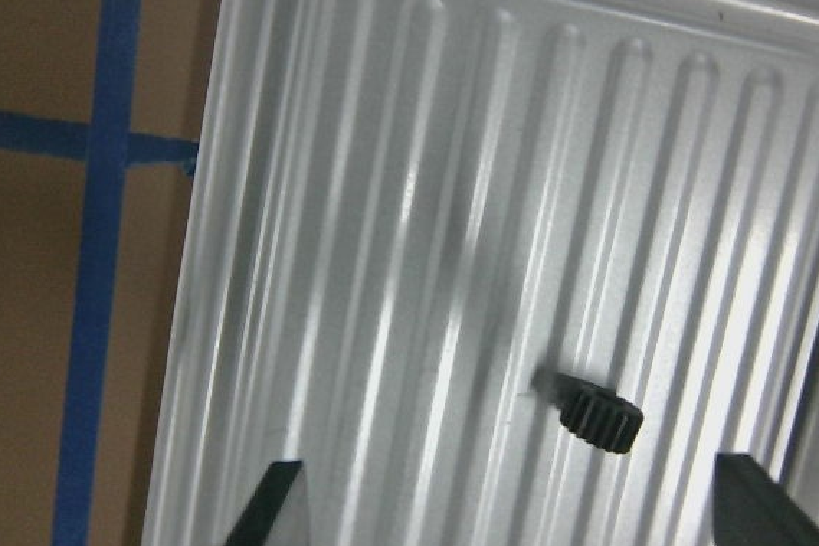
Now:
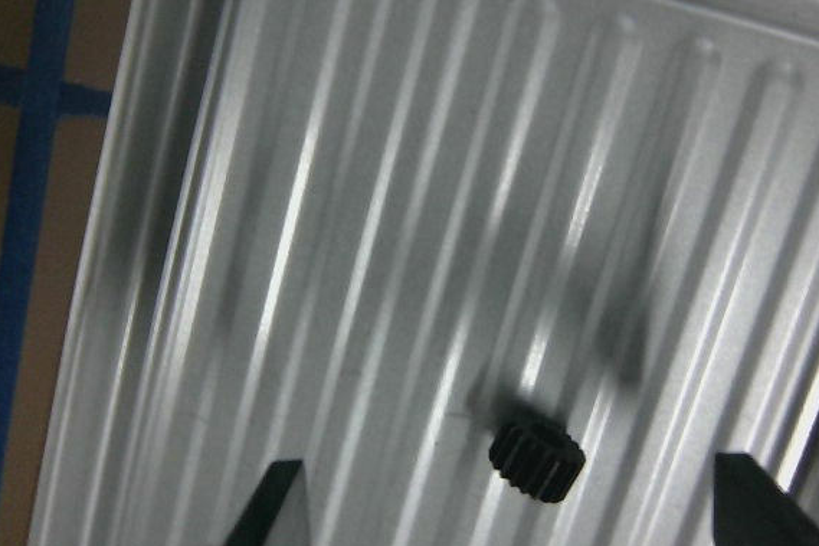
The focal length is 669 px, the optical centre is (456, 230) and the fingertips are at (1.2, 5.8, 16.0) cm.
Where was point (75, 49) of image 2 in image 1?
[140, 101]
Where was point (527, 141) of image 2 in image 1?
[567, 152]
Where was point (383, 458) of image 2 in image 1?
[463, 443]
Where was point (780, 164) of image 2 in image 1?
[770, 152]
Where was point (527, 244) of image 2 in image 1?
[573, 239]
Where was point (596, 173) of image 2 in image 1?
[626, 174]
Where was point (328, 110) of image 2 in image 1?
[392, 139]
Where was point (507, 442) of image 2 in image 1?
[579, 407]
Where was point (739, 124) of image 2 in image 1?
[735, 122]
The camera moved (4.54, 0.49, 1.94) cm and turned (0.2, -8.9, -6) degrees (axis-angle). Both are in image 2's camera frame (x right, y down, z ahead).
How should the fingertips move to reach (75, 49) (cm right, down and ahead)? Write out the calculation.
Match in image 1: (140, 101)
Lens distortion: small
Without the rotation = (140, 101) rotated by (-0.2, 8.9, 6) degrees = (273, 85)
Shift in x = 273 − 75 = 198 px
Pixels from centre = 273 − 456 = -183 px
Depth = (focal length × move right − pixels from centre × move ahead) / shift = (669 × 4.54 − (-183) × 1.94) / 198 = (3037.26 − (-355.02)) / 198 = 3392.28 / 198 = 17.1 cm
Right of the camera = (x − centre x) × depth / focal length = (75 − 456) × 17.1 / 669 = -9.7 cm
Down from the camera = (y − centre y) × depth / focal length = (49 − 230) × 17.1 / 669 = -4.6 cm
From the fingertips = (right, down, depth) − fingertips = (-9.7, -4.6, 17.1) − (1.2, 5.8, 16.0) = (-10.9, -10.4, 1.1) cm
Would the fingertips close on that exact spot? no
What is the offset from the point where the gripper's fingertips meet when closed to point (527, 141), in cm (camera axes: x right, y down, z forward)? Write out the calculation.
Match in image 1: (567, 152)
Lens distortion: small
Without the rotation = (567, 152) rotated by (-0.2, 8.9, 6) degrees = (685, 169)
Shift in x = 685 − 527 = 158 px
Pixels from centre = 685 − 456 = 229 px
Depth = (focal length × move right − pixels from centre × move ahead) / shift = (669 × 4.54 − 229 × 1.94) / 158 = (3037.26 − 444.26) / 158 = 2593 / 158 = 16.4 cm
Right of the camera = (x − centre x) × depth / focal length = (527 − 456) × 16.4 / 669 = 1.7 cm
Down from the camera = (y − centre y) × depth / focal length = (141 − 230) × 16.4 / 669 = -2.2 cm
From the fingertips = (right, down, depth) − fingertips = (1.7, -2.2, 16.4) − (1.2, 5.8, 16.0) = (0.5, -8.0, 0.4) cm
Would the fingertips close on that exact spot? no
